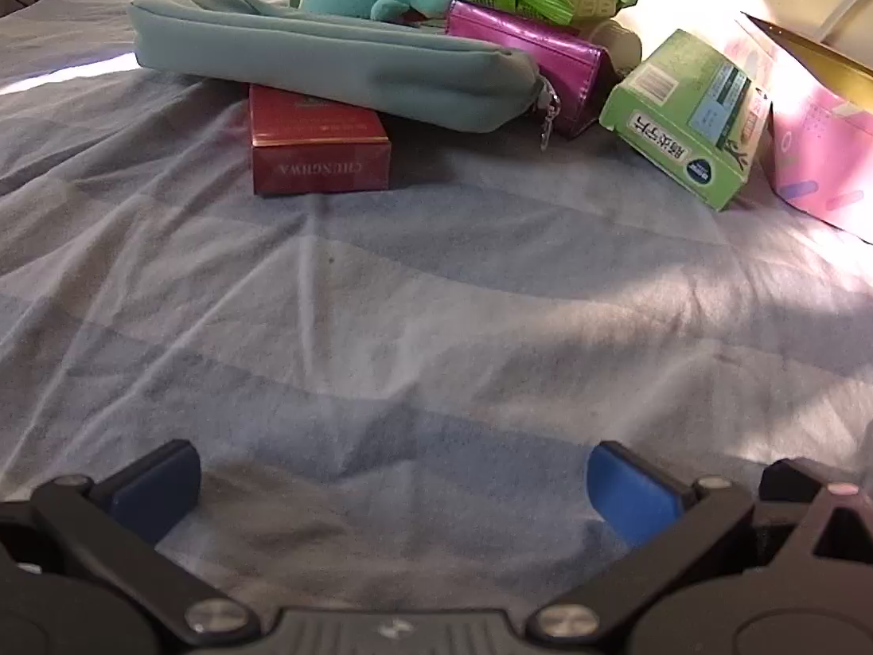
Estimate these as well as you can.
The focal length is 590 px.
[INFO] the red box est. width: 5.3 cm
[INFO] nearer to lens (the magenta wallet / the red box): The red box
